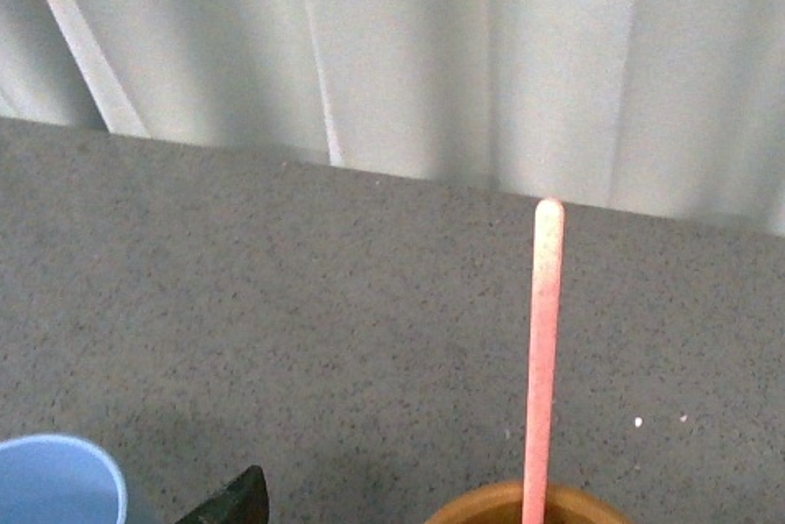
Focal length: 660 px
**If a loop walks image rows from top to bottom, which of the cup at [45, 514] or the pink chopstick at [547, 248] does it hit first?**
The pink chopstick

**If the pink chopstick at [547, 248] and the cup at [45, 514] were towed in a line straight toward the camera, would the cup at [45, 514] be in front?**
No

**Were both items moved onto the same ray from the camera without changing their distances, which would be the occluded one, the cup at [45, 514] or the pink chopstick at [547, 248]?**
The cup

**Sweeping a vertical line from the image's left edge toward its right, would it reach the cup at [45, 514] before the pink chopstick at [547, 248]?**
Yes

**If the robot grabbed at the view's centre and missed the cup at [45, 514], which way should the next attempt move, left or right?**
Left

